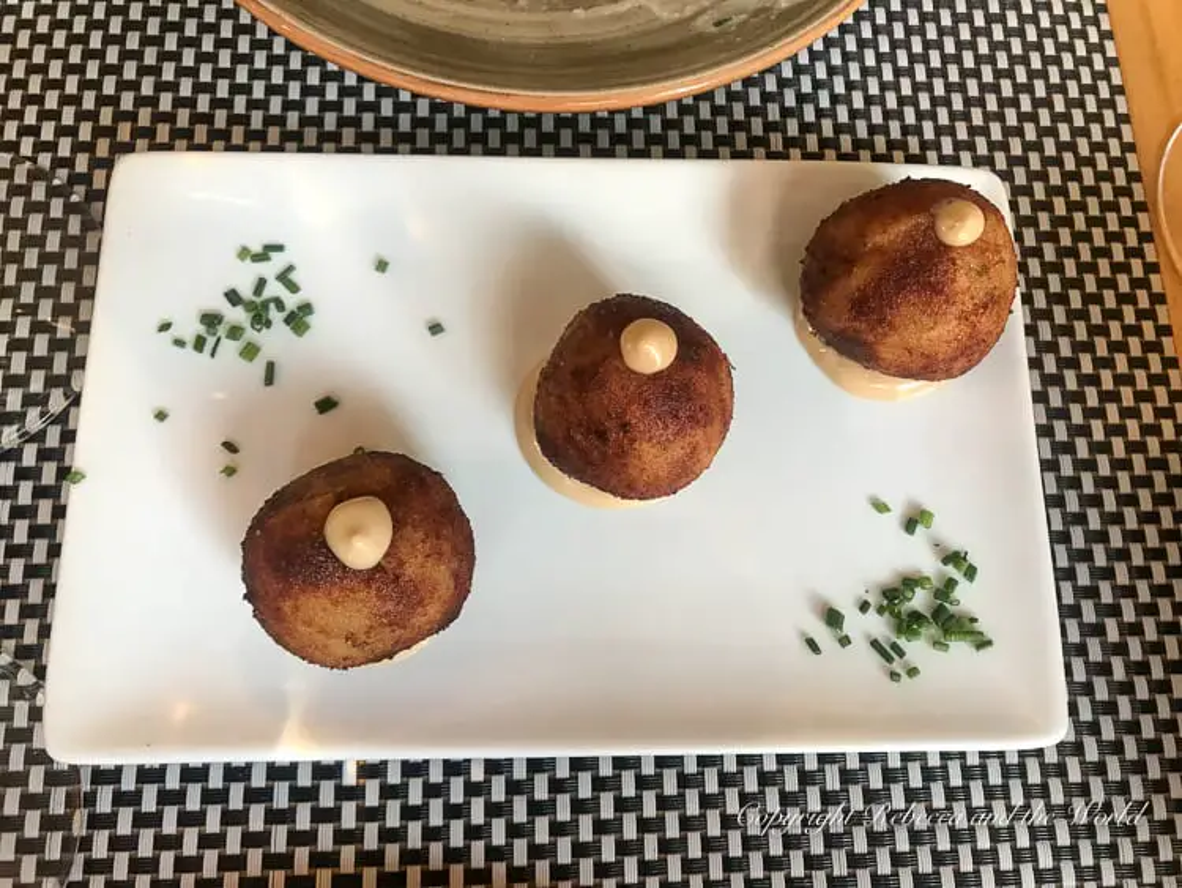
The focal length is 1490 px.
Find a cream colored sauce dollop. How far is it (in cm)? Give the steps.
Pixel: (856, 371)
Edge pixels: (796, 333), (916, 396)
Size in pixels = sqrt((916 - 796)^2 + (396 - 333)^2) = 136 px
True size: about 3.4 cm
Depth = focal length * true size / size in pixels = 1490 * 3.4 / 136 = 37.2 cm
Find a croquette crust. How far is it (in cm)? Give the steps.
Pixel: (345, 593)
Edge pixels: (251, 603), (468, 522)
Size in pixels = sqrt((468 - 251)^2 + (603 - 522)^2) = 232 px
True size: about 5.2 cm
Depth = focal length * true size / size in pixels = 1490 * 5.2 / 232 = 33.4 cm
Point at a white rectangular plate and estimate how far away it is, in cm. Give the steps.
Pixel: (542, 557)
Edge pixels: (85, 423), (1047, 533)
Size in pixels = sqrt((1047 - 85)^2 + (533 - 423)^2) = 968 px
True size: about 23.9 cm
Depth = focal length * true size / size in pixels = 1490 * 23.9 / 968 = 36.8 cm
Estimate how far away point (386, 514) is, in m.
0.330
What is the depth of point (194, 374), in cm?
37.2
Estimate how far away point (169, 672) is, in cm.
34.8
